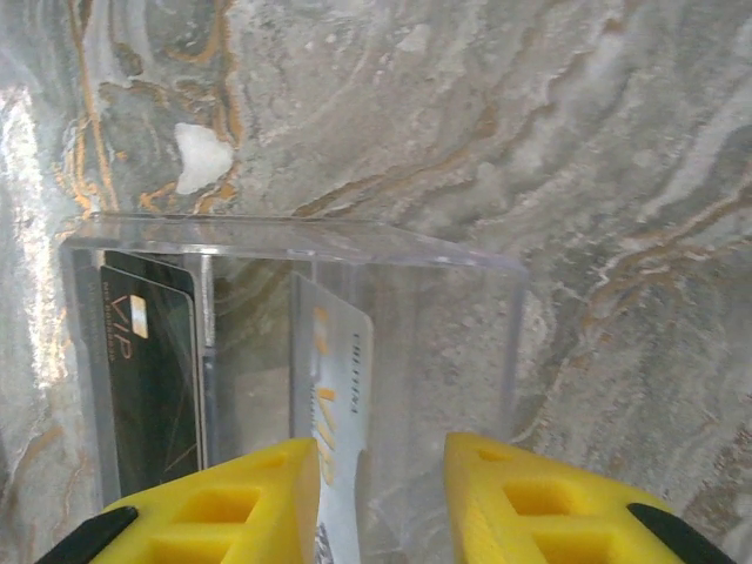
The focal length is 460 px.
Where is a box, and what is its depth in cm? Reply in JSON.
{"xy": [233, 335], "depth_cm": 15.3}
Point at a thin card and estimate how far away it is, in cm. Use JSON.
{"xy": [147, 314], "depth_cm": 11.8}
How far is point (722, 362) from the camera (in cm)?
17.5
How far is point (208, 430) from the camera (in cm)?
11.2
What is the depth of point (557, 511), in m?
0.072
